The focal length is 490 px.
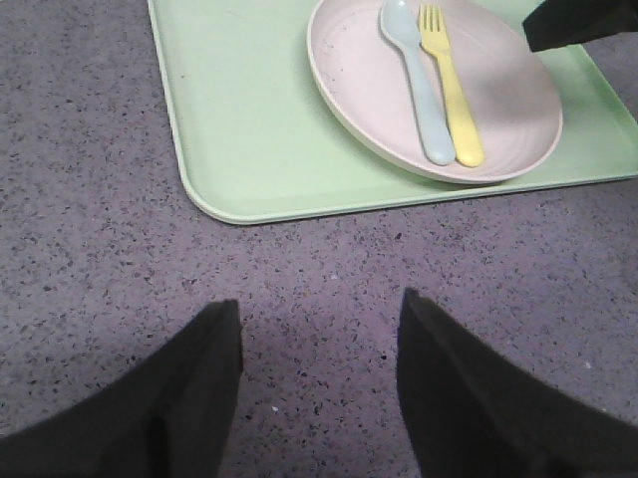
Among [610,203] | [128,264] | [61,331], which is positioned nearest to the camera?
[61,331]

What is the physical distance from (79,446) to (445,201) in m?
0.29

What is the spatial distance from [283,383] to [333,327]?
41 mm

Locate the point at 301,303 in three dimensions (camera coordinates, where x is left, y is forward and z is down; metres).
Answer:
(0.010, 0.267, 0.047)

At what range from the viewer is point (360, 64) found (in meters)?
0.37

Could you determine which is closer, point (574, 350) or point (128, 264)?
point (128, 264)

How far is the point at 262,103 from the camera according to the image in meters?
0.33

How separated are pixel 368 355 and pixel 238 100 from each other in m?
0.18

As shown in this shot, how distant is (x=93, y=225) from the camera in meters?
0.26

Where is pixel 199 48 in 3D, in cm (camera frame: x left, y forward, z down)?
(8.3, 34.0, -11.7)

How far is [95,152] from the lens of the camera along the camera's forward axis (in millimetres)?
279

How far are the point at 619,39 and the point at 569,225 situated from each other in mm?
278

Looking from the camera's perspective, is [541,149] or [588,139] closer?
[541,149]

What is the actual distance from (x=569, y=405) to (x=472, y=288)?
0.24 m

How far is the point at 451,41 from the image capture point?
1.354 ft

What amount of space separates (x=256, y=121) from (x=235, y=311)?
223 mm

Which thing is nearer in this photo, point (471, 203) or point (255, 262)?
point (255, 262)

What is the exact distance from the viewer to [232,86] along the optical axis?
1.085ft

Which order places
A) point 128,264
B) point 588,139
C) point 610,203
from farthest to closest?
point 588,139 → point 610,203 → point 128,264

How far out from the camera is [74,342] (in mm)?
227

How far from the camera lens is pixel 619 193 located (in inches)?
15.09

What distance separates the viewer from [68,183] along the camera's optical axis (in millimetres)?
266

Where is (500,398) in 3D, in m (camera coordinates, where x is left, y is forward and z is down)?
(-0.027, 0.074, 0.027)
